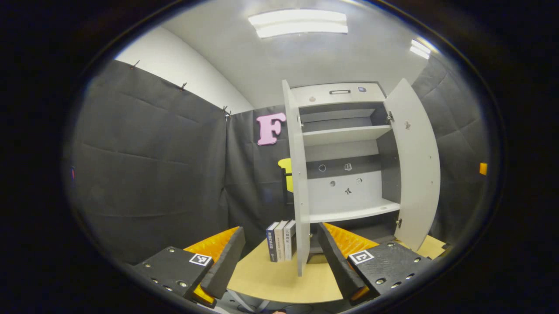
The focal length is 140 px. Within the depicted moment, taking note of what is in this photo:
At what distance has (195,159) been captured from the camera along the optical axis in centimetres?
52.0

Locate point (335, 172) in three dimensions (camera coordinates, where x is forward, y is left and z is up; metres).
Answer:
(0.445, -0.194, -0.049)

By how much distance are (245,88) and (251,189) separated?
1.345 meters

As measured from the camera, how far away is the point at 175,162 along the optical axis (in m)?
0.436

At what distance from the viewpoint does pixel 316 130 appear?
42.8 cm

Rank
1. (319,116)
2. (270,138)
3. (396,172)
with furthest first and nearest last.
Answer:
(270,138)
(319,116)
(396,172)

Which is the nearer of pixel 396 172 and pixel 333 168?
pixel 396 172

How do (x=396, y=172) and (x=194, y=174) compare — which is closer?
(x=396, y=172)

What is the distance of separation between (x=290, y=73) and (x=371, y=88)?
3.806ft

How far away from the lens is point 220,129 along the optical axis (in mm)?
691

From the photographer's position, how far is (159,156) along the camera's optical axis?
1.239 feet

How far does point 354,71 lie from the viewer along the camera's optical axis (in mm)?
1004

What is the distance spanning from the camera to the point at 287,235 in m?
0.372

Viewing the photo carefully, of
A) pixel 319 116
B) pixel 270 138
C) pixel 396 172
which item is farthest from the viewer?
pixel 270 138

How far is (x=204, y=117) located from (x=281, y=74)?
1.032 metres

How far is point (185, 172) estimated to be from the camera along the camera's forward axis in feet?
1.546

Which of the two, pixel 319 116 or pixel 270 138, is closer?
pixel 319 116

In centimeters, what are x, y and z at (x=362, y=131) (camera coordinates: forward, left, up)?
(33.2, -23.2, 8.6)

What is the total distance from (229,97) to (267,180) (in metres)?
1.010

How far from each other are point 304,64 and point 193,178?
138.1 centimetres

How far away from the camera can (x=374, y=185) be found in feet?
1.320

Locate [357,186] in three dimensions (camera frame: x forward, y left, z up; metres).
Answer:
(0.418, -0.269, -0.108)

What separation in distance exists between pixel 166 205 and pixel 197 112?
0.500m
